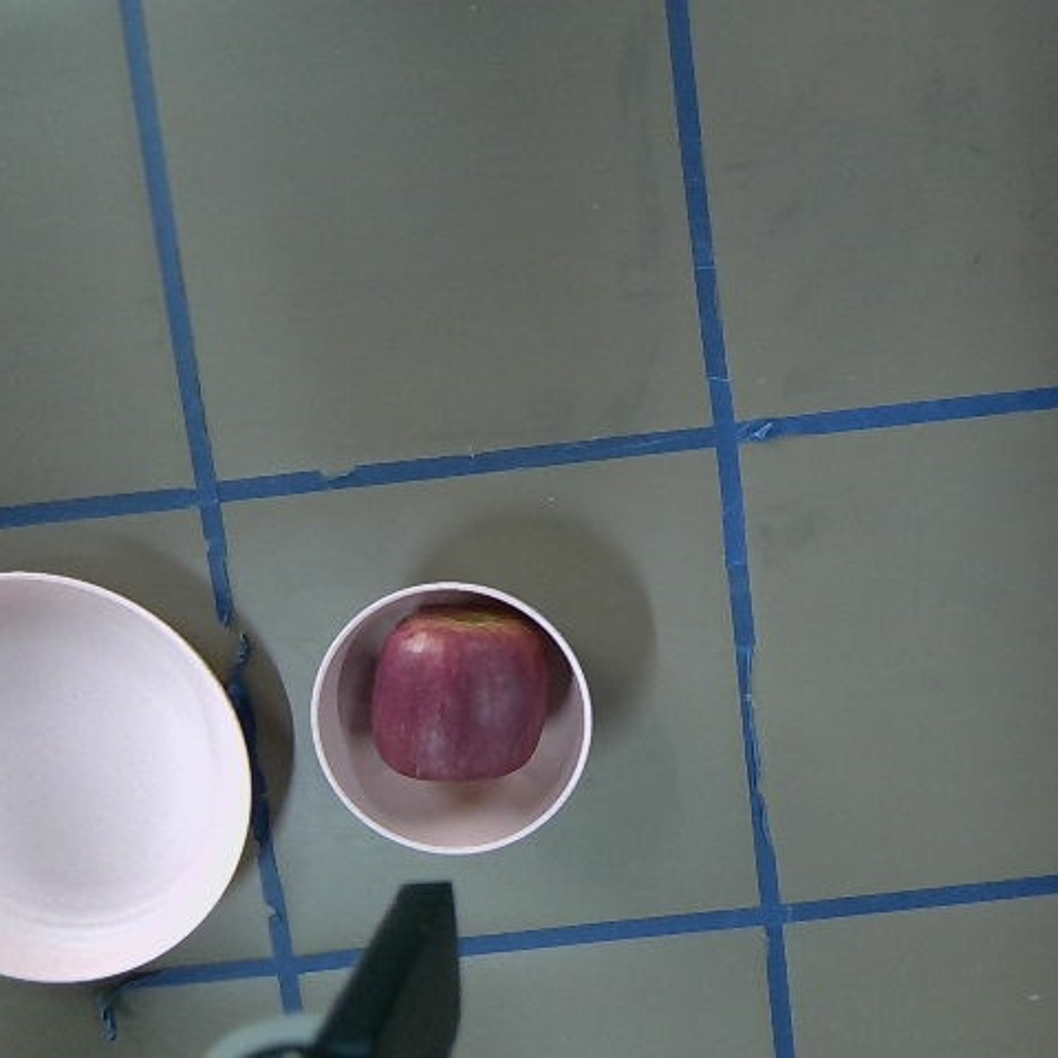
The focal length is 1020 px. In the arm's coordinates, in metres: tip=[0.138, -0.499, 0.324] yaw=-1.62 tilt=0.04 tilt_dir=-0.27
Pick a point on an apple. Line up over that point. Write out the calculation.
Apple: at (463, 671)
Spot straight below the gripper: (711, 608)
Gap right in the picture ≈ -0.105 m
Gap up in the picture ≈ -0.015 m
Picture right, in the arm's axes = (cos(yaw), sin(yaw)) = (cos(-1.62), sin(-1.62)) = (-0.049, -0.999)
Picture up, in the arm's axes = (-sin(yaw), cos(yaw)) = (0.999, -0.049)
Move = gap right × picture right + gap up × picture up = -0.105 × (-0.049, -0.999) + (-0.015) × (0.999, -0.049) = (-0.010, 0.106) m
Target = tip + move = (0.138, -0.499) + (-0.010, 0.106) = (0.128, -0.393) m
Distance to move = √((-0.010)² + 0.106²) = 0.106 m
Lined up before the move (within 0.02 m)? 0.106 ≥ 0.02, so no
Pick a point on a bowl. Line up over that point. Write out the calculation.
Bowl: at (488, 814)
Spot straight below the gripper: (711, 608)
Gap right in the picture ≈ -0.104 m
Gap up in the picture ≈ -0.088 m
Picture right, in the arm's axes = (cos(yaw), sin(yaw)) = (cos(-1.62), sin(-1.62)) = (-0.049, -0.999)
Picture up, in the arm's axes = (-sin(yaw), cos(yaw)) = (0.999, -0.049)
Move = gap right × picture right + gap up × picture up = -0.104 × (-0.049, -0.999) + (-0.088) × (0.999, -0.049) = (-0.083, 0.108) m
Target = tip + move = (0.138, -0.499) + (-0.083, 0.108) = (0.055, -0.391) m
Distance to move = √((-0.083)² + 0.108²) = 0.136 m
Lined up before the move (within 0.02 m)? 0.136 ≥ 0.02, so no
